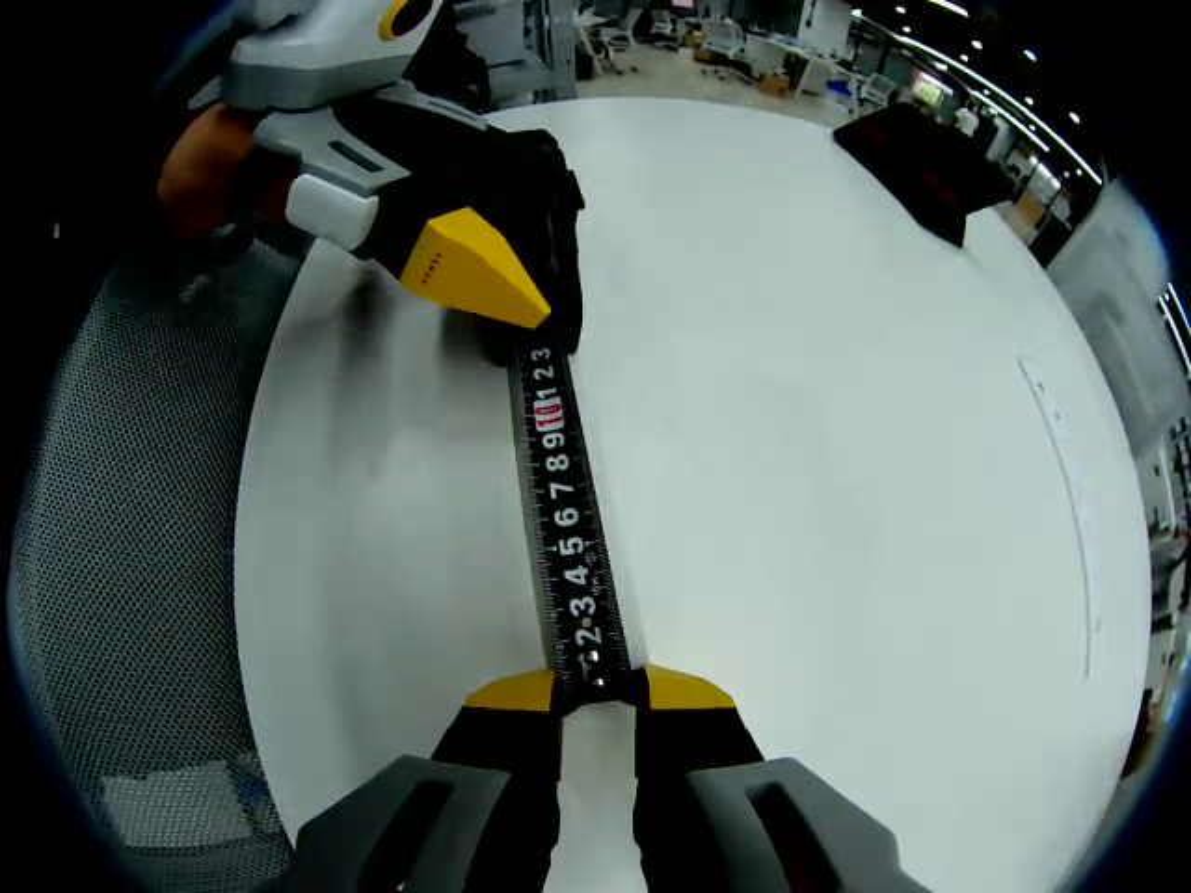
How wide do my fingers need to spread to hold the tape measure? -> 0.9 inches.
